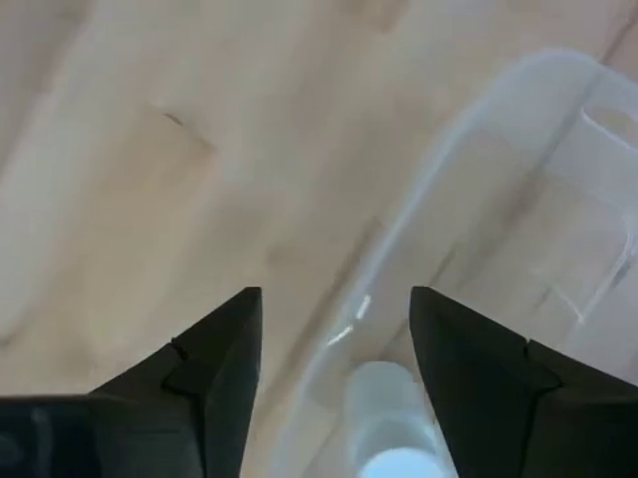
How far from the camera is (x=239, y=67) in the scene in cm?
21.4

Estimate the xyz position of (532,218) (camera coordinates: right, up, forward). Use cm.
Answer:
(11.1, 1.1, 22.7)

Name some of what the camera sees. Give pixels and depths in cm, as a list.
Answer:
- tray wall [507, 159]: 22.3 cm

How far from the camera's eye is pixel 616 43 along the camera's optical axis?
21.7 cm

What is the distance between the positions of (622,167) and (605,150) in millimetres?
13

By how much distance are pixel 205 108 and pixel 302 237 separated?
0.082 m

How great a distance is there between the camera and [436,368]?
9.2 centimetres

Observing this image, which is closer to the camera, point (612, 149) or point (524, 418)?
point (524, 418)

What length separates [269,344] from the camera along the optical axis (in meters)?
0.234

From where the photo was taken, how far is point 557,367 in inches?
2.66

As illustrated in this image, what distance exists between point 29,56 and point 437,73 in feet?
0.669

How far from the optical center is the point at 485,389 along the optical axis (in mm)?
74

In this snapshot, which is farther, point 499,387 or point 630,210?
point 630,210

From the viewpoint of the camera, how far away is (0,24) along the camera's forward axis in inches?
8.16

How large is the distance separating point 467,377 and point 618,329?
0.208 metres

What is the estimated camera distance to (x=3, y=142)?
0.215 metres

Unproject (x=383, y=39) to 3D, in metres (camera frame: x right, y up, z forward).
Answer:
(0.032, 0.099, 0.214)
